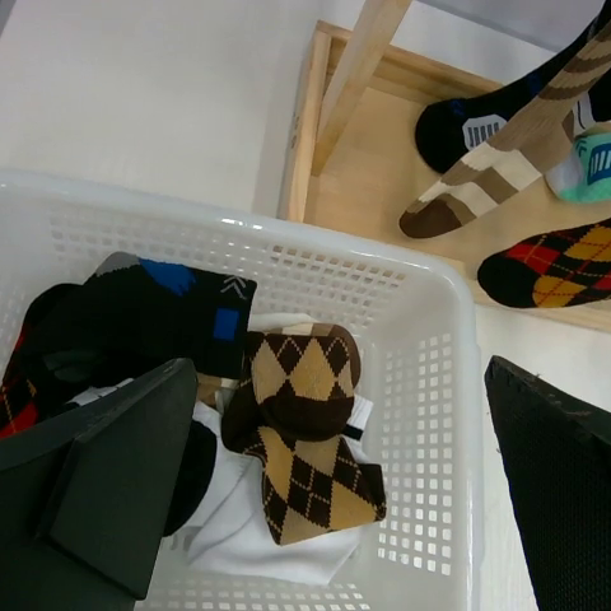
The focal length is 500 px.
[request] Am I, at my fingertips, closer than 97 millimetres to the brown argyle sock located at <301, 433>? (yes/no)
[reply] no
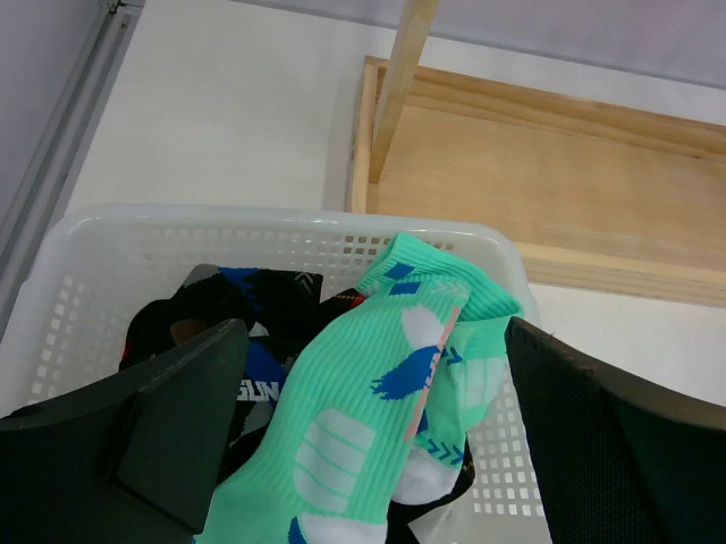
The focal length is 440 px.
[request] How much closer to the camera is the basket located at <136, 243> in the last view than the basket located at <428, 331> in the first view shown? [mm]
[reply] 56 millimetres
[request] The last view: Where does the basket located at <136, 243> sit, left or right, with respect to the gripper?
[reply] left
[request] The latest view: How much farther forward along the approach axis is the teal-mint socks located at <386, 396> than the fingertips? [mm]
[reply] 33 millimetres
